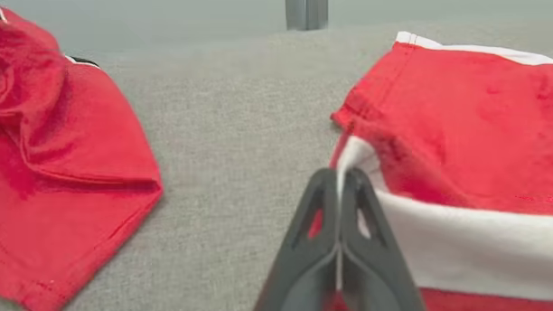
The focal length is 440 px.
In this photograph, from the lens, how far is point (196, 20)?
2.260 ft

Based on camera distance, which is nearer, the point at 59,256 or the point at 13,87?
the point at 59,256

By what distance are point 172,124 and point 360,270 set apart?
0.772 feet

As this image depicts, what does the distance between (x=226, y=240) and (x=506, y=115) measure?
188mm

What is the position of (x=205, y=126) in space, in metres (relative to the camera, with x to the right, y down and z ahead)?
(-0.044, -0.019, 0.287)

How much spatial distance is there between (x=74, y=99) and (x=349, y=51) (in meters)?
0.21

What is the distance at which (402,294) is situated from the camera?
0.07 m

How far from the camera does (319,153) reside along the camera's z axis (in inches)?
10.11

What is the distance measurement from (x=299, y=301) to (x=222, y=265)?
139 mm

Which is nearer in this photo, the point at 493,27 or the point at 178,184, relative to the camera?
the point at 178,184

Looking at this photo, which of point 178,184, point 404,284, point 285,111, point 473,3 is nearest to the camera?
point 404,284

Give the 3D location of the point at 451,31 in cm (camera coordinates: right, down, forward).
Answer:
(16.3, -11.6, 39.5)

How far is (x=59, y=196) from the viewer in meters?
0.24

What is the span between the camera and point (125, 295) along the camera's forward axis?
0.643 ft

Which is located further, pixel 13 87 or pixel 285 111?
pixel 285 111

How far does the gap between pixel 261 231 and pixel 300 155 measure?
6.0 cm

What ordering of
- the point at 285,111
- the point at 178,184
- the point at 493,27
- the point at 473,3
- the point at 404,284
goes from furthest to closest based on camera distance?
1. the point at 473,3
2. the point at 493,27
3. the point at 285,111
4. the point at 178,184
5. the point at 404,284

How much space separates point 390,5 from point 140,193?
62.9cm

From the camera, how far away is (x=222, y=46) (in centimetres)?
39.3

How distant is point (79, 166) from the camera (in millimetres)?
243

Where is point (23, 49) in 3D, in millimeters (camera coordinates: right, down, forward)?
(-140, -59, 260)

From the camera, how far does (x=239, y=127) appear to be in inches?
11.13

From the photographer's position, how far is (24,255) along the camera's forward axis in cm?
21.3
